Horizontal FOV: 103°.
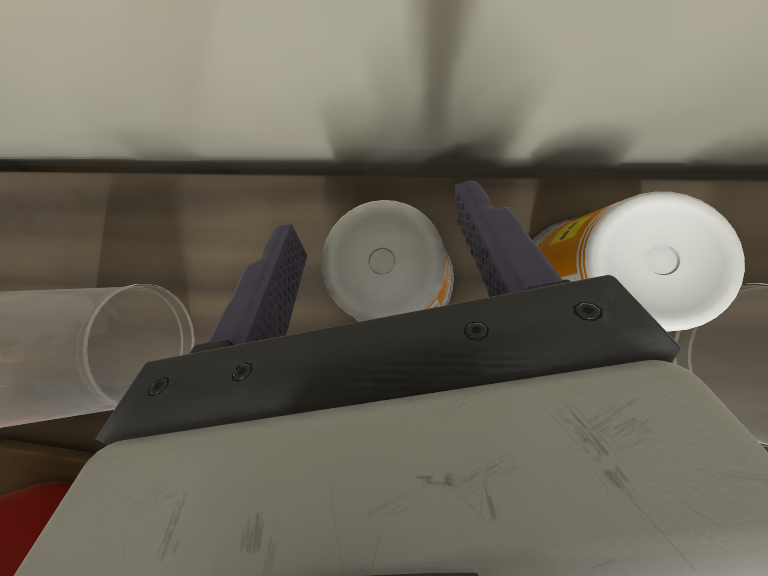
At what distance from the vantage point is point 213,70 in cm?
16.5

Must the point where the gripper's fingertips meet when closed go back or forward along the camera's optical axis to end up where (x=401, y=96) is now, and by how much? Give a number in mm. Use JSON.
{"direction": "forward", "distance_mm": 25}

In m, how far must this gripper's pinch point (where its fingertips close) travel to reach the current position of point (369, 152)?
0.115

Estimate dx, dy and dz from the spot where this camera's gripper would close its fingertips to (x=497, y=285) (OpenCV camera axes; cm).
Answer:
(3.8, 3.1, -5.7)

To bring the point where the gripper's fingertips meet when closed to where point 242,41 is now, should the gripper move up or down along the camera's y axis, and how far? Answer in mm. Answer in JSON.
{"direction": "up", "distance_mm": 85}

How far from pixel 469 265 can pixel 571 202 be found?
77 millimetres

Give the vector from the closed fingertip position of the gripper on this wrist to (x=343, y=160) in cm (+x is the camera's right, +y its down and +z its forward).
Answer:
(-2.9, -7.4, 10.4)

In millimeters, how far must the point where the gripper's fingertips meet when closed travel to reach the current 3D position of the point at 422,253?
28

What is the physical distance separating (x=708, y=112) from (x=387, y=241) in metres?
0.194

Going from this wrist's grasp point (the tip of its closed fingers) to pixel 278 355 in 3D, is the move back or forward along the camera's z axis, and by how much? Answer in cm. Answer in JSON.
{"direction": "back", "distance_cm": 8.2}

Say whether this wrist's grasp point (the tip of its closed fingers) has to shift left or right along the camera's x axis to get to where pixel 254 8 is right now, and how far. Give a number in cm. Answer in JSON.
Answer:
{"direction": "left", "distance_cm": 5.0}

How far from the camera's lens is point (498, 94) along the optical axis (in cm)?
16.7

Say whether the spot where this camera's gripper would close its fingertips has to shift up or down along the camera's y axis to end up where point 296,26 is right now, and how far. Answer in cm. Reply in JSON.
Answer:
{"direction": "up", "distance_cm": 8.4}

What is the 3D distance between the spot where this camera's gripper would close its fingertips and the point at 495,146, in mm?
127

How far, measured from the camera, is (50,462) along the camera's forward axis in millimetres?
218

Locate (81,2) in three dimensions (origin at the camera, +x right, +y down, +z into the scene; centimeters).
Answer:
(-13.1, -12.3, 13.2)

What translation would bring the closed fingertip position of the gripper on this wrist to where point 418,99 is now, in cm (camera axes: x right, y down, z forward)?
(2.4, -7.6, 2.6)

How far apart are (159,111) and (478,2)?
206 millimetres

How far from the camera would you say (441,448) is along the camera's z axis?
4.5cm

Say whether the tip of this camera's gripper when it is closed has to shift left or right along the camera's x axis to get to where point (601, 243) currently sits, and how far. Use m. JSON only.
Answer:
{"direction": "right", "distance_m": 0.097}
